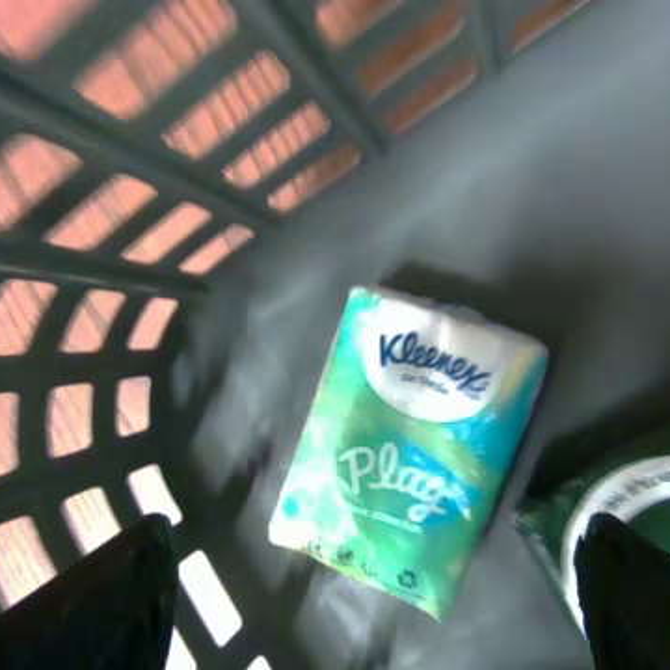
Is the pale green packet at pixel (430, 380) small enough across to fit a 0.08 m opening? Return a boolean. True
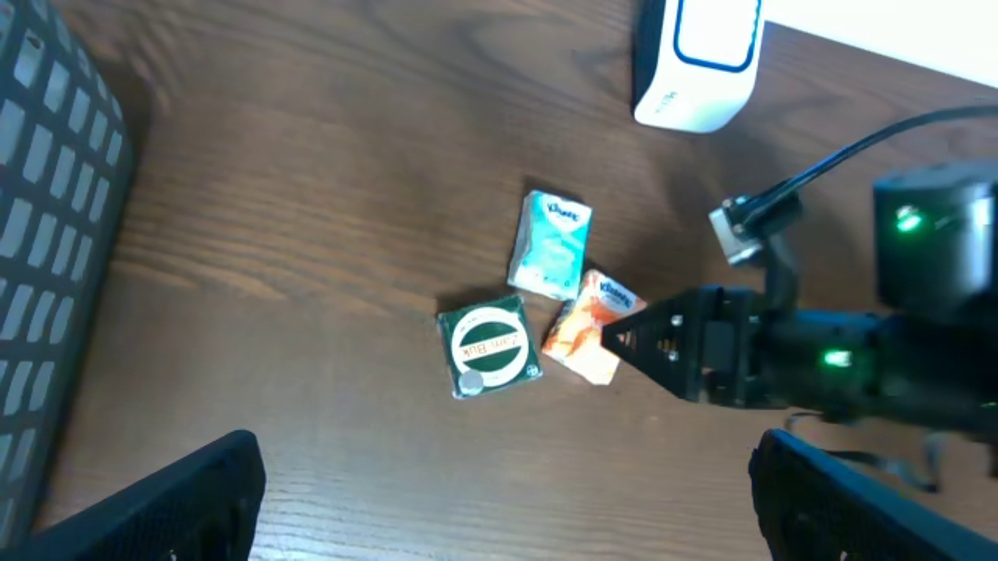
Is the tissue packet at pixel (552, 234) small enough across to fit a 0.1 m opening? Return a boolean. True
